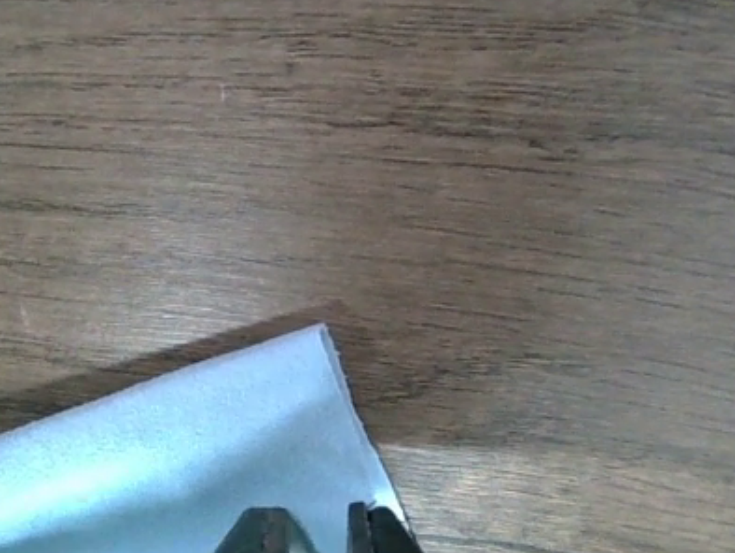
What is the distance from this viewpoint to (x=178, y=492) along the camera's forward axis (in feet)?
0.363

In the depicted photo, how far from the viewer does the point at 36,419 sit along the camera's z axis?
0.379 feet

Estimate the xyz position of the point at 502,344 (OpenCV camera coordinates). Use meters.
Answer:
(0.019, 0.010, 0.106)

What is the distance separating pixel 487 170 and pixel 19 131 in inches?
2.61

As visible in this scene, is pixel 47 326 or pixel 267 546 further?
pixel 47 326

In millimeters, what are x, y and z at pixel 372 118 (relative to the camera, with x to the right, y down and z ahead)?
(0, -21, 98)

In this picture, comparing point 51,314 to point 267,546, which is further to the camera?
point 51,314

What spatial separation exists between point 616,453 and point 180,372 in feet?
0.218

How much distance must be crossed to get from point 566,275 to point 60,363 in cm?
7.8

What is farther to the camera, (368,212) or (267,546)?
(368,212)

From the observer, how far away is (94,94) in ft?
0.323

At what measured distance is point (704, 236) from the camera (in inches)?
3.94

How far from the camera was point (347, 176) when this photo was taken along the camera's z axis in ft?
0.328

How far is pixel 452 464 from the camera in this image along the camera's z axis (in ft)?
0.371

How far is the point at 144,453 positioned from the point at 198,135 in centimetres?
4.9

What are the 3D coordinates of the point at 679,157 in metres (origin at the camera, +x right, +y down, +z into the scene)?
(0.040, -0.015, 0.097)

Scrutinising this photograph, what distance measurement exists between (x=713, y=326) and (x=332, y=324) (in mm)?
53

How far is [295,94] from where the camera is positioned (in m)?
0.097

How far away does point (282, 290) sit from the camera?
106 millimetres

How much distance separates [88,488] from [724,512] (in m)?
0.097

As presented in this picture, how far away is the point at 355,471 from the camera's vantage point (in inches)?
4.31
